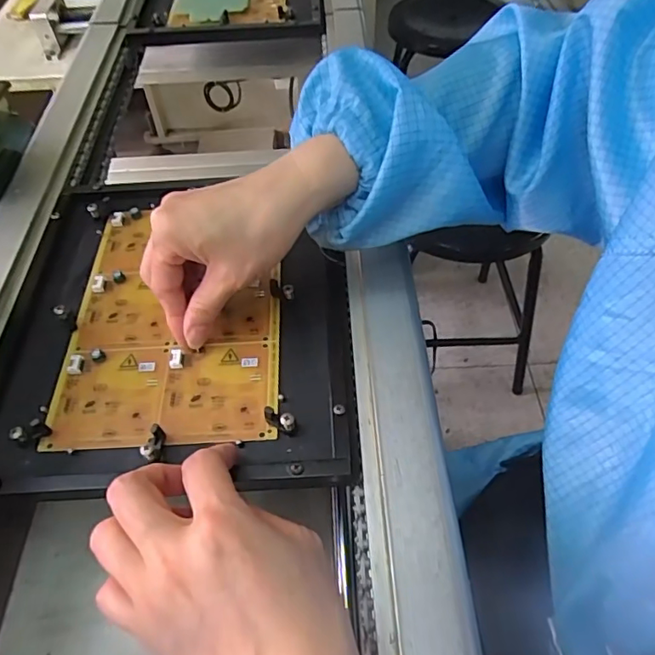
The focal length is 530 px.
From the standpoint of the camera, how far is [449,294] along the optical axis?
1378 millimetres

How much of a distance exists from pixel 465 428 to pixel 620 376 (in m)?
0.883

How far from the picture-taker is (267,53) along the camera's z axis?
0.778 meters

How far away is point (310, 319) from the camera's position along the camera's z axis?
1.243 feet

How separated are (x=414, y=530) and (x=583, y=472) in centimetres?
10.1

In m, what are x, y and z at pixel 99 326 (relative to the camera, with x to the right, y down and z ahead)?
(-0.161, -0.001, 0.375)

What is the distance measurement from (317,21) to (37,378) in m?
0.511

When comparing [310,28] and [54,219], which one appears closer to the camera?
[54,219]

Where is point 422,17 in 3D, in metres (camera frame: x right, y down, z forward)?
(0.236, -0.771, 1.323)

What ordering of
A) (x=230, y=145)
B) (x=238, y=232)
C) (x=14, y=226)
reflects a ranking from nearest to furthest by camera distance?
(x=238, y=232) → (x=14, y=226) → (x=230, y=145)

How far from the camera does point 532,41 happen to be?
0.315 metres

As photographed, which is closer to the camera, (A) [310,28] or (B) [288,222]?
(B) [288,222]

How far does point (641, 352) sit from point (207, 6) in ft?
2.416

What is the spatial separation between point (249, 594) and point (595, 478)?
19.6cm

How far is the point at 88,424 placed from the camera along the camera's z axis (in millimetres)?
329

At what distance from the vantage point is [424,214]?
13.18 inches

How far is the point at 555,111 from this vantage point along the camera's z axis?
0.314 meters

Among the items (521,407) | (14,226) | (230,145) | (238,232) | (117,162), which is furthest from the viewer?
(230,145)

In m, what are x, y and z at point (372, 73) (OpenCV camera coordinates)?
(0.027, -0.151, 0.316)

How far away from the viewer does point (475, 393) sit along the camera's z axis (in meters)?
1.186

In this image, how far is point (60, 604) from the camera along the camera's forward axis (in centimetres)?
37.1

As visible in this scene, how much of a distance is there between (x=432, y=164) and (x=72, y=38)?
79.8 cm
